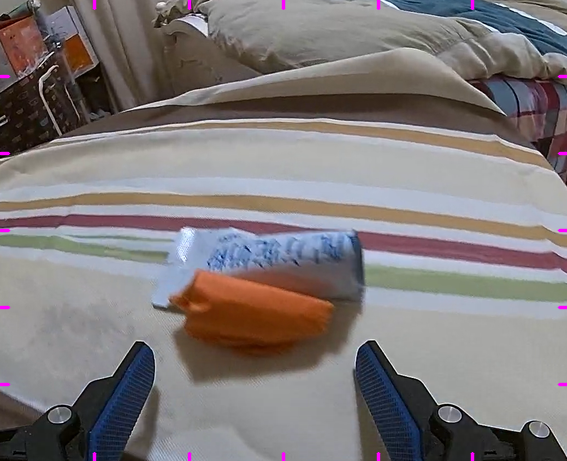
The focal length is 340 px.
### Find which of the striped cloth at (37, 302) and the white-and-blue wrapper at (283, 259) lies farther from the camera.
the striped cloth

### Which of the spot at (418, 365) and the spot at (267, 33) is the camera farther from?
the spot at (267, 33)

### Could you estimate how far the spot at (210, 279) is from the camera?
roughly 0.108 metres

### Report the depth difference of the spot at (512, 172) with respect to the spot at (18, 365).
roughly 0.077 metres

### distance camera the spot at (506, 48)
roughly 0.335 metres

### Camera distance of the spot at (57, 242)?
roughly 0.181 metres

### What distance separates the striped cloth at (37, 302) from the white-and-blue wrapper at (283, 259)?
roughly 0.143 metres

